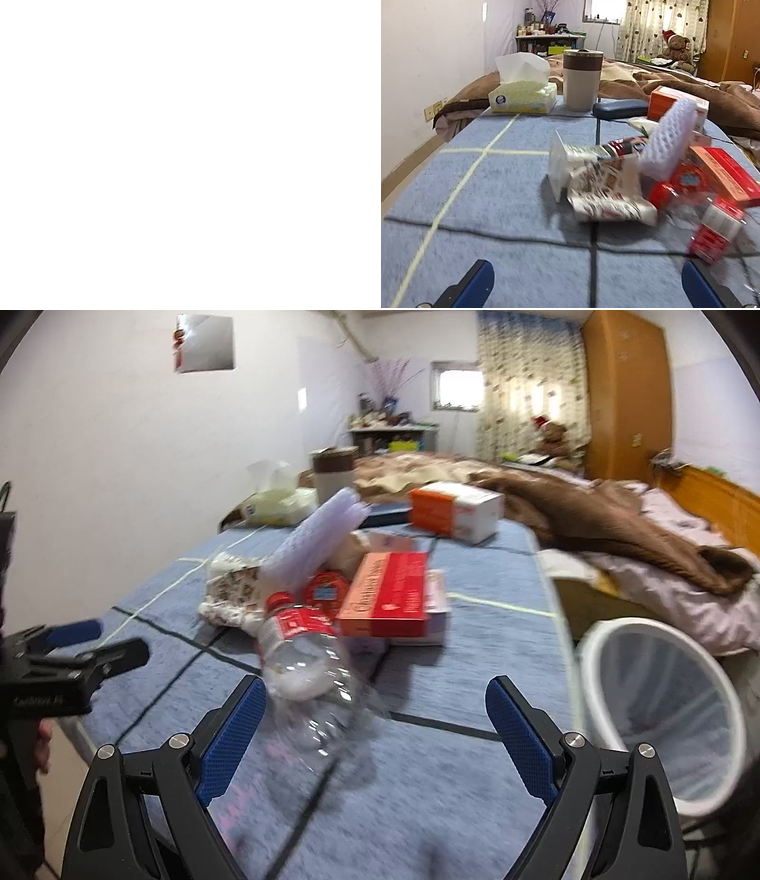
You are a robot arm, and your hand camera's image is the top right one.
Query: The white foam sleeve at (x=670, y=138) — depth (millimeters)? Use a full sentence.
Result: The distance from the camera to the white foam sleeve at (x=670, y=138) is 220 millimeters.
Query: Which object, the crumpled printed wrapper at (x=607, y=189) or the point at (x=559, y=22), has more distance to the camera? Use a full sentence.
Result: Checking the crumpled printed wrapper at (x=607, y=189) against the point at (x=559, y=22), the farther from the camera turns out to be the point at (x=559, y=22).
Query: What distance is the blue table cover at (x=501, y=223) from the camera at (millimeters)? Use a full sentence.
Result: The camera depth at the blue table cover at (x=501, y=223) is 210 millimeters.
Query: How much is the distance from the point at (x=487, y=53) to the blue table cover at (x=501, y=223) (millimeters)? Use a full sentence.
Result: The point at (x=487, y=53) and the blue table cover at (x=501, y=223) sit about 2057 millimeters from each other.
Query: The tissue box at (x=523, y=97) — depth (millimeters)? Use a full sentence.
Result: The camera sees the tissue box at (x=523, y=97) at a depth of 460 millimeters.
Query: how far away is the tissue box at (x=523, y=97) from the crumpled printed wrapper at (x=607, y=189)
Give it in millimeters. Use a full sentence.
Result: The distance of the crumpled printed wrapper at (x=607, y=189) from the tissue box at (x=523, y=97) is about 310 millimeters.
Query: I want to know how far the point at (x=431, y=135) is from the white foam sleeve at (x=670, y=138). Give it in millimeters. Use a full sentence.
Result: From the point at (x=431, y=135) to the white foam sleeve at (x=670, y=138) it is 1575 millimeters.
Query: How much distance separates the camera from the point at (x=566, y=96) (millimeters)? Use a full sentence.
Result: From where the picture was taken, the point at (x=566, y=96) is about 497 millimeters away.
